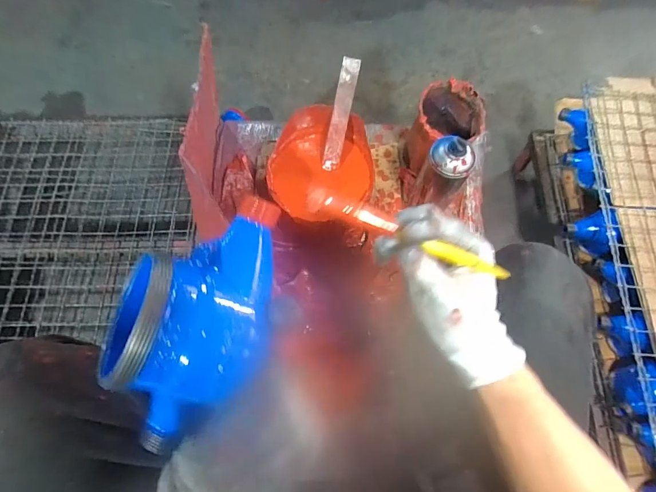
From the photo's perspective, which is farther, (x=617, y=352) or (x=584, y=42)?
(x=584, y=42)

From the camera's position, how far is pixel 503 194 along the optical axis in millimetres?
932

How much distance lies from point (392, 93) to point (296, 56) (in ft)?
0.931

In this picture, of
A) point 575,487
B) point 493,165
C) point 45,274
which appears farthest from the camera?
point 493,165

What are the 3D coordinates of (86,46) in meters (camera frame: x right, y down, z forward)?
(-0.634, -0.523, 1.016)

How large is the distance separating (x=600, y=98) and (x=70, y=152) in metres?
1.062

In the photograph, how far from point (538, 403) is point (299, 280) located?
415mm

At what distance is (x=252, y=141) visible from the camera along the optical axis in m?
0.699

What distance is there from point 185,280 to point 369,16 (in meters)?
1.169

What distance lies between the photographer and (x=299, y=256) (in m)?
0.645

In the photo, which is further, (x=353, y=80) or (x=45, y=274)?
(x=45, y=274)

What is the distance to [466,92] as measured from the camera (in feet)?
1.973

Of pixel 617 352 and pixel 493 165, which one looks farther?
pixel 493 165

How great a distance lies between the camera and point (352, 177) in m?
0.577

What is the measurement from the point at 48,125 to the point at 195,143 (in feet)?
1.805

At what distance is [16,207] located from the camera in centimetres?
77.6

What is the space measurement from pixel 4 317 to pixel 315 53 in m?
0.939

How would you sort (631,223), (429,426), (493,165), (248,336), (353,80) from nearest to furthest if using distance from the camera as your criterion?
1. (248,336)
2. (429,426)
3. (353,80)
4. (631,223)
5. (493,165)

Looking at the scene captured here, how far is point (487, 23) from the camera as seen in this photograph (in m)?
1.141

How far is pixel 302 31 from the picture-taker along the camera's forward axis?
109.0 centimetres

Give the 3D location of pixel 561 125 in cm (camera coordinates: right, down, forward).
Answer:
(49.8, -25.8, 82.6)

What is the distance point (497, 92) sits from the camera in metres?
1.028

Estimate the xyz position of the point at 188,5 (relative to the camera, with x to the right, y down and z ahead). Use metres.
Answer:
(-0.403, -0.694, 1.118)
